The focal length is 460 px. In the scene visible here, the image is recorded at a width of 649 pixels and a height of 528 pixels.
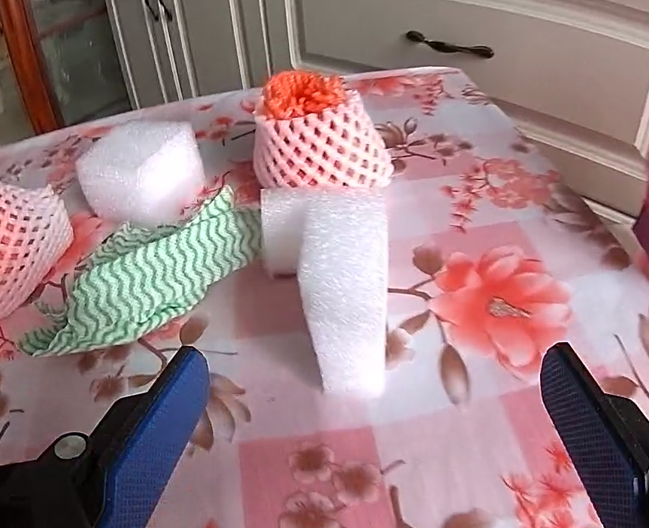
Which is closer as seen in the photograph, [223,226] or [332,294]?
[332,294]

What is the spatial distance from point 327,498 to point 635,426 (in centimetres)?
12.8

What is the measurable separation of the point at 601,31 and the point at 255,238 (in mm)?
447

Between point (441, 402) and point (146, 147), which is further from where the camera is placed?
point (146, 147)

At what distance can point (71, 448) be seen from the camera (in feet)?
0.252

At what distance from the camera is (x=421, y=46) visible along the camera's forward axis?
586mm

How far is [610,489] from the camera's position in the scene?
0.231 ft

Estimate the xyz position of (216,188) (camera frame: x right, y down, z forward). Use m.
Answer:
(-0.079, -0.054, 0.328)

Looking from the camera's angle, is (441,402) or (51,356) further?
(51,356)

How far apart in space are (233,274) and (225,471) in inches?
4.58

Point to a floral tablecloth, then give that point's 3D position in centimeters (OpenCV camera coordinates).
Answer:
(433, 471), at (4.2, 8.5, 17.1)

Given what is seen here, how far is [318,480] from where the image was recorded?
17.5 cm

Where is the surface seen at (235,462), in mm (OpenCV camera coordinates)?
(-39, 84, 183)

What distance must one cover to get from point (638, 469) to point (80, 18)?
5.723ft

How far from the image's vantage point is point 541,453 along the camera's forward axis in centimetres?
16.8

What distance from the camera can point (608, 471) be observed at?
7.2 centimetres

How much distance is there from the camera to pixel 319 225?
207mm

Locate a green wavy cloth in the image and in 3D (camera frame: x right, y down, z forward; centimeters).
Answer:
(162, 275), at (-8.1, 0.7, 22.4)

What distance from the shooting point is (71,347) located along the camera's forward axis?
0.210 m
